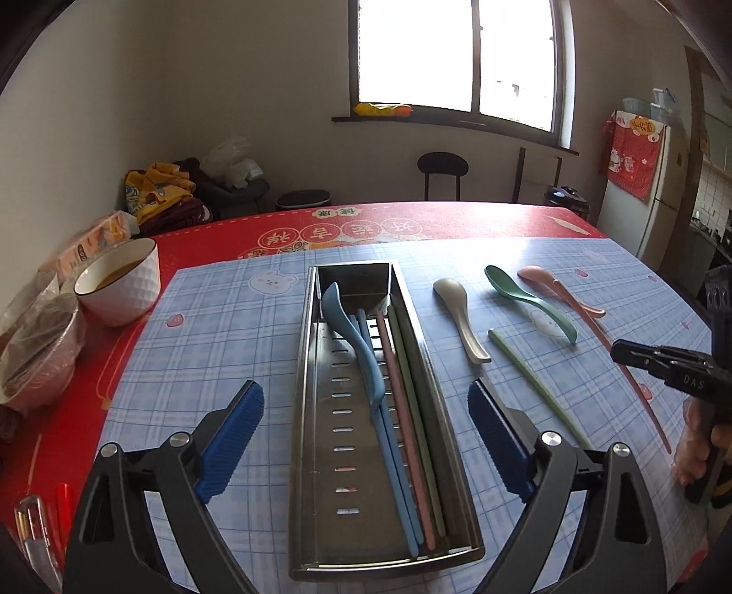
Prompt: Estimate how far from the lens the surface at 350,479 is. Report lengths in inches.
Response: Approx. 6.4 in.

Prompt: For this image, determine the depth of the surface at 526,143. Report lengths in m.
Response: Approx. 1.208 m.

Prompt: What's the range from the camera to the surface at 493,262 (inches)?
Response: Approx. 15.3 in.

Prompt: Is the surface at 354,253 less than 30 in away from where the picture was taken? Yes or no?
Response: Yes.

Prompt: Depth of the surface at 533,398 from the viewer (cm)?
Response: Approx. 20.4 cm.

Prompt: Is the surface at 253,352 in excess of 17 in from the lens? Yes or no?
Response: No.

